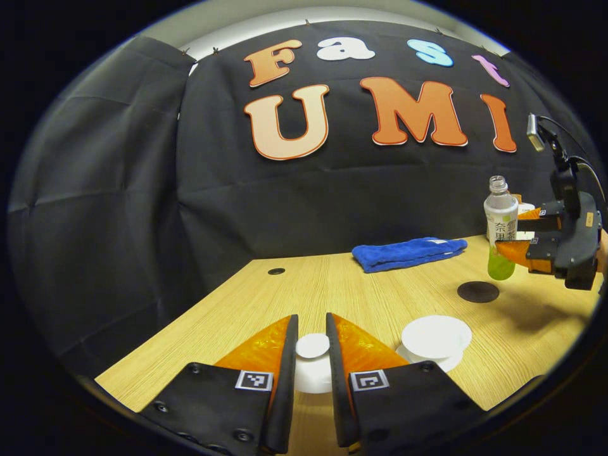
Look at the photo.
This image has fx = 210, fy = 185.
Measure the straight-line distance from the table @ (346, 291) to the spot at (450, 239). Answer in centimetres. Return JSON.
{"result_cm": 51.8}
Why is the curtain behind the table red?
The curtain behind the table is black, not red.
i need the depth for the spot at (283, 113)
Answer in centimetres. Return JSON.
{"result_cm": 64.2}
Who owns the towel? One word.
Unknown
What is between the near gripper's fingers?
A small white round-topped object
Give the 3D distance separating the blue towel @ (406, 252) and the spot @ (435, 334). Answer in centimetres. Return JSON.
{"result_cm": 42.4}
